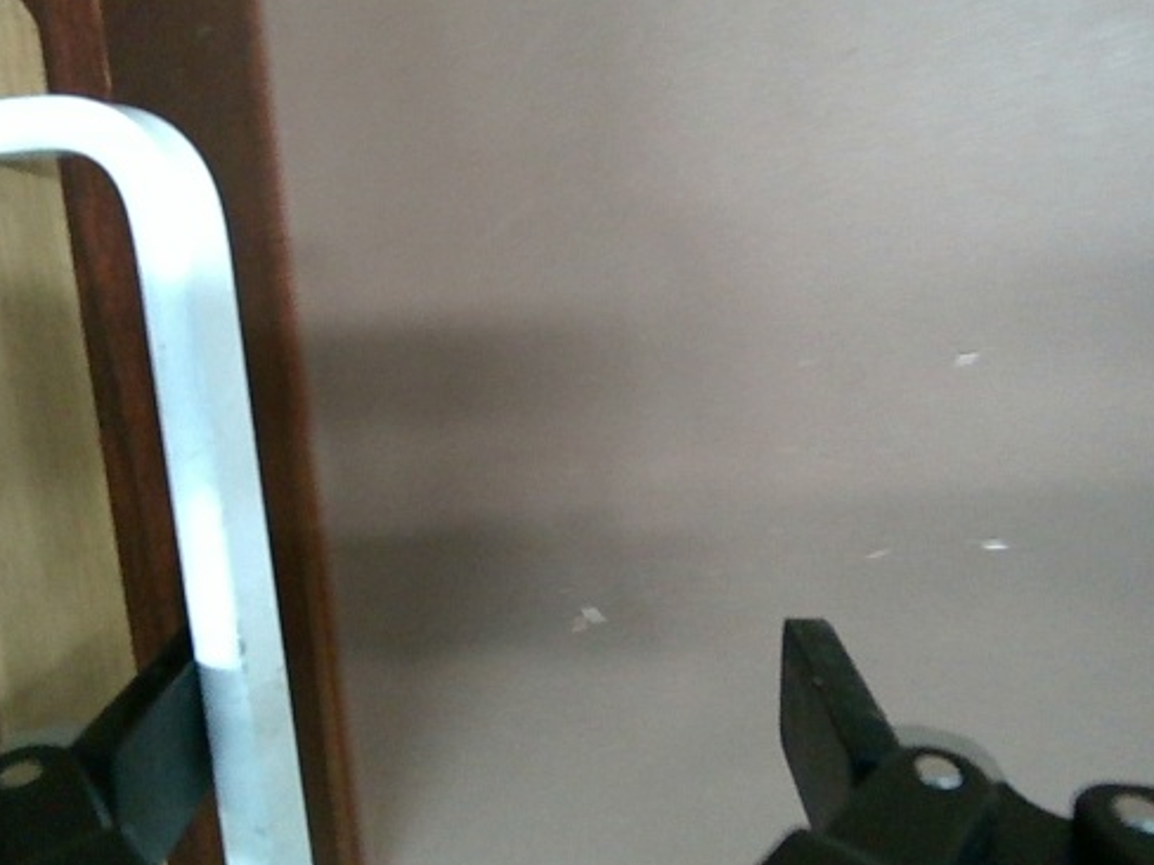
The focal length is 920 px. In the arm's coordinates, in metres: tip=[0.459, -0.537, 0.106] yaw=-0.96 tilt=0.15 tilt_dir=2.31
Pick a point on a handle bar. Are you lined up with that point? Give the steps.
Handle bar: pixel (211, 528)
Spot straight below the gripper: (594, 485)
Error right in the picture ≈ -0.034 m
Error up in the picture ≈ 0.039 m (measured parallel to the ground, though from here the point appears below the landing spot)
Picture right, in the arm's axes = (cos(yaw), sin(yaw)) = (cos(-0.96), sin(-0.96)) = (0.574, -0.819)
Picture up, in the arm's axes = (-sin(yaw), cos(yaw)) = (0.819, 0.574)
Move = error right × picture right + error up × picture up = -0.034 × (0.574, -0.819) + 0.039 × (0.819, 0.574) = (0.012, 0.050) m
New position = tip + move = (0.459, -0.537) + (0.012, 0.050) = (0.471, -0.487) m
Length of the move = √(0.012² + 0.050²) = 0.051 m
Lined up (within 0.02 m)? 0.051 ≥ 0.02, so no
